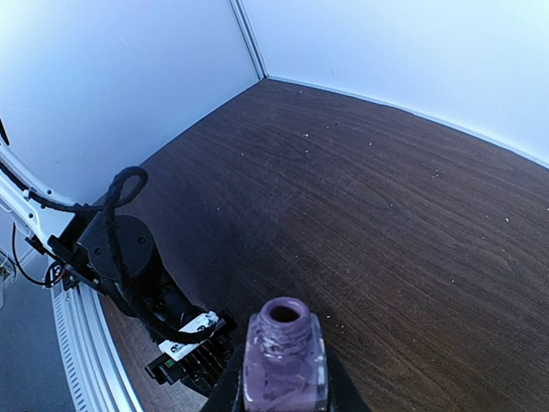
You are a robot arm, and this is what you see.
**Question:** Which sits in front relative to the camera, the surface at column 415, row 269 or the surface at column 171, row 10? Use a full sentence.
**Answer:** Comparing the surface at column 415, row 269 and the surface at column 171, row 10, the smaller distance from the camera belongs to the surface at column 415, row 269.

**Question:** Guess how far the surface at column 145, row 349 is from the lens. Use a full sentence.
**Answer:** From the viewpoint of this photo, the surface at column 145, row 349 is 362 mm away.

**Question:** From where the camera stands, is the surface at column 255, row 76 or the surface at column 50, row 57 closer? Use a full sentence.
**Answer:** The surface at column 255, row 76 and the surface at column 50, row 57 differ in depth, and the closer of them is the surface at column 50, row 57.

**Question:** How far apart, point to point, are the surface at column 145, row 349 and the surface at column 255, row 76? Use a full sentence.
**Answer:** distance from the surface at column 145, row 349 to the surface at column 255, row 76 is roughly 863 mm

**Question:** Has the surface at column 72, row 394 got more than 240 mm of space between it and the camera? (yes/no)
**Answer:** yes

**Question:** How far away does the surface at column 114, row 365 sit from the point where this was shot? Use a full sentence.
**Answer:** The distance between the lens and the surface at column 114, row 365 is 352 mm.

